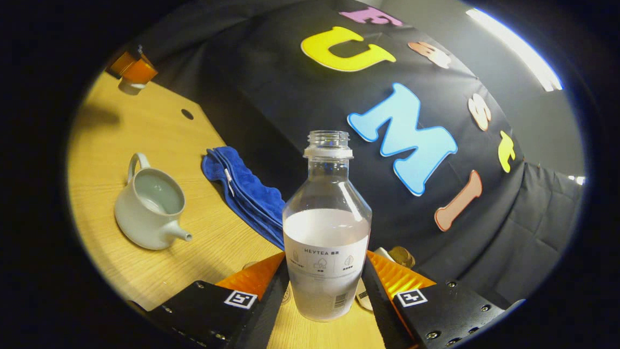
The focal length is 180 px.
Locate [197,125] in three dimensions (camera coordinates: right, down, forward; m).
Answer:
(-0.403, -0.197, 0.498)

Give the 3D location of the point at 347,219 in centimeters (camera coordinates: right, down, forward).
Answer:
(2.1, 2.9, 9.3)

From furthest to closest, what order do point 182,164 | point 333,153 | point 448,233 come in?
point 448,233
point 182,164
point 333,153

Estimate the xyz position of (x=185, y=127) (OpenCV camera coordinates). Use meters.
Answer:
(-0.390, -0.164, 0.421)

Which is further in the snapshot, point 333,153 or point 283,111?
point 283,111

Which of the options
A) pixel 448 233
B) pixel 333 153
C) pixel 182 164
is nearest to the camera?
pixel 333 153

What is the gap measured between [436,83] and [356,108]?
1.416ft

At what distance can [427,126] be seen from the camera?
475mm

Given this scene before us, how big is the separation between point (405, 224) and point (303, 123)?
48.9 centimetres

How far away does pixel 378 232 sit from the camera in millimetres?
489

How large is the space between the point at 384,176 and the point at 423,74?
53.9cm

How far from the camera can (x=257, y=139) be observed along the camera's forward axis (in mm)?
522

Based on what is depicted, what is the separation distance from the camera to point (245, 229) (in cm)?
31.8

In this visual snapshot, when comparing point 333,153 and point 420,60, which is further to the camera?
point 420,60

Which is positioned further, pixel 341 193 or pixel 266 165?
pixel 266 165

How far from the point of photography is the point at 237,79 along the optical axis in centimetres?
48.5

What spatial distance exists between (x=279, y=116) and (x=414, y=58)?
2.182ft

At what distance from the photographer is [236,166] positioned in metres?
0.400

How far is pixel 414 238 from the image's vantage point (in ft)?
1.576

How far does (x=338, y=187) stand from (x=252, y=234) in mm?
288

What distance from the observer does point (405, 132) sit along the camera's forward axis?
473 mm

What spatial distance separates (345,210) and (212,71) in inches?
29.06

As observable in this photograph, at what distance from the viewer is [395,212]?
0.482m
